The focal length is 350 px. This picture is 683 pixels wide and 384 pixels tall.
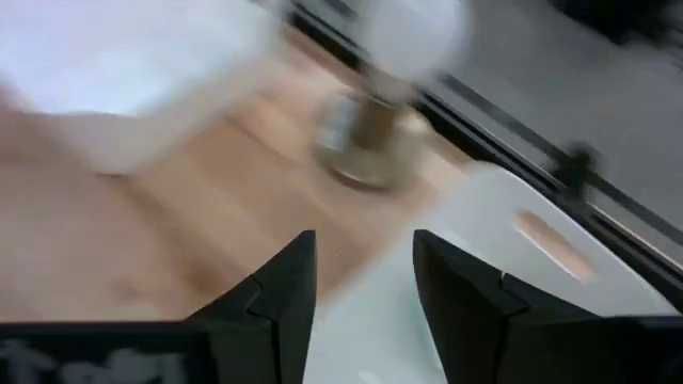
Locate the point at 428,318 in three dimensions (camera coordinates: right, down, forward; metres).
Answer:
(0.024, 0.034, 0.094)

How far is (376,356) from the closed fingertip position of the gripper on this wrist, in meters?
0.155

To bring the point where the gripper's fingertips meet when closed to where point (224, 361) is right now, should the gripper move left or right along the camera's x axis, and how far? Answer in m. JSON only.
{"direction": "left", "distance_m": 0.023}

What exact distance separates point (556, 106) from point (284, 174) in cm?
144.1

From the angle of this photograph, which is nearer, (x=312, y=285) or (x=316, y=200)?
(x=312, y=285)

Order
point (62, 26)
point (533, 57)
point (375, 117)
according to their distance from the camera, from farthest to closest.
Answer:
1. point (533, 57)
2. point (62, 26)
3. point (375, 117)

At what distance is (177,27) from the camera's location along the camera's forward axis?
1.155 ft

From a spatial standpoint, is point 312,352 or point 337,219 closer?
point 312,352

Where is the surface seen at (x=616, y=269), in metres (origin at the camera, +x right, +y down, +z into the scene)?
(0.173, 0.048, 0.215)

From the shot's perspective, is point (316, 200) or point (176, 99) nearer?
point (176, 99)

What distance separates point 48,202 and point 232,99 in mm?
157

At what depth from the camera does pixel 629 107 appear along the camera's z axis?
1.425 metres

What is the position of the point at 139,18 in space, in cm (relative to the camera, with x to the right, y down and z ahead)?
(-18.6, -16.1, 32.0)

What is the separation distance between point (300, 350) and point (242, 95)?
10.47 inches

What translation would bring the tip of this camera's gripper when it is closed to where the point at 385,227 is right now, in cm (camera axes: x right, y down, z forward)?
(2.8, 1.1, 17.7)

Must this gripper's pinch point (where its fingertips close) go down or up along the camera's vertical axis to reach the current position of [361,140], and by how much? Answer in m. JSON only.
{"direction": "up", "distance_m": 0.061}

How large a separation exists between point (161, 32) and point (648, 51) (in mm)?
2163

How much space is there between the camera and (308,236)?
100mm

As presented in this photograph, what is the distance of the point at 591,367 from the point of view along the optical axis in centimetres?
4.2

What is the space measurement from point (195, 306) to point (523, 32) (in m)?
1.820

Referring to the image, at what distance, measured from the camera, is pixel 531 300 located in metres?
0.063

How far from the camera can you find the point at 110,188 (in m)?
0.267

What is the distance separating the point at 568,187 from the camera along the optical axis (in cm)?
30.3

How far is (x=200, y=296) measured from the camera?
23.8 centimetres

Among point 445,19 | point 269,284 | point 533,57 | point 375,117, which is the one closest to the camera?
point 269,284

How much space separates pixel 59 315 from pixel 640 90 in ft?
6.660

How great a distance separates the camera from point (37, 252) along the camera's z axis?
236 mm
